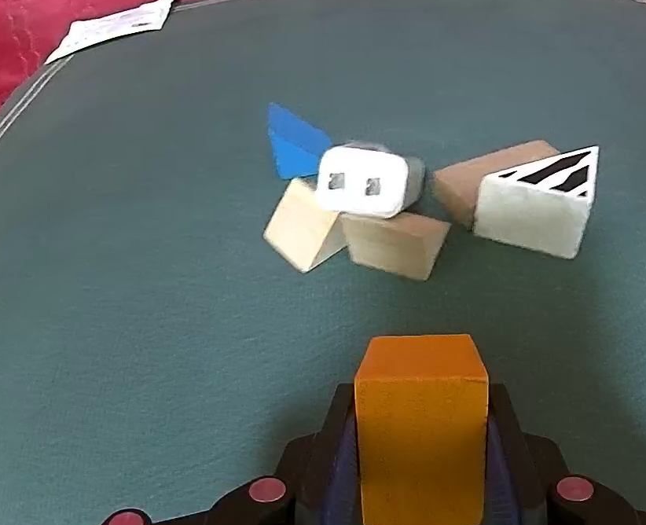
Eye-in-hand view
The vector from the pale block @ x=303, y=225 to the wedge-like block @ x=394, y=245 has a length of 3.8 cm.
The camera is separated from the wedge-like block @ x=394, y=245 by 16.7 cm.
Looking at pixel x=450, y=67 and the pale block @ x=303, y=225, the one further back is pixel x=450, y=67.
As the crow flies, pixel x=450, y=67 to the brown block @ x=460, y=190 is 15.5 cm.
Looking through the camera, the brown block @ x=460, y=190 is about 18.4 cm away.
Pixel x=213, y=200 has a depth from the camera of 22.2 cm.
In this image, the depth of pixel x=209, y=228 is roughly 20.9 cm.
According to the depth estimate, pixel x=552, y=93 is 26.3 cm from the camera.
